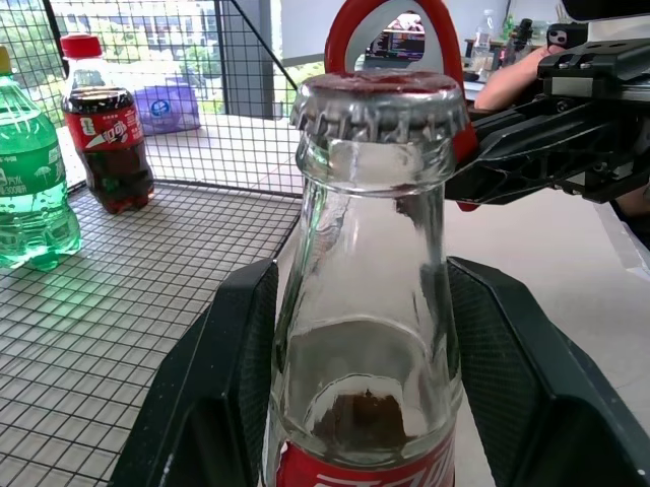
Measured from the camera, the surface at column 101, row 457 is 7.3 in away.
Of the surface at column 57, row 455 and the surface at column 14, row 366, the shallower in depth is the surface at column 57, row 455.
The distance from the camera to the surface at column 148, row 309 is 10.7 in.
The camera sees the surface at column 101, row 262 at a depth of 12.5 in.
